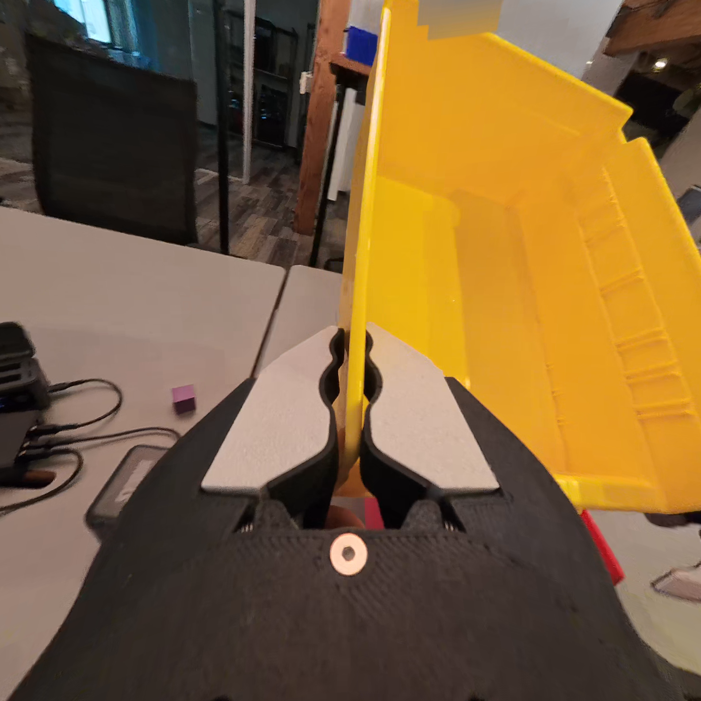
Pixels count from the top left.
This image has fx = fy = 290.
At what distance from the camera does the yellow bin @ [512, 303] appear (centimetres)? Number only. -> 25.4
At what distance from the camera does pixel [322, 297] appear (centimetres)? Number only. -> 68.9
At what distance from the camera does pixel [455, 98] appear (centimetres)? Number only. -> 22.8
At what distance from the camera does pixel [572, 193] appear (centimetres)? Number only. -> 25.5
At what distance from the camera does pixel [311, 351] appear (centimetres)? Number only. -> 10.6
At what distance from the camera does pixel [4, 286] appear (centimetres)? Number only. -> 48.7
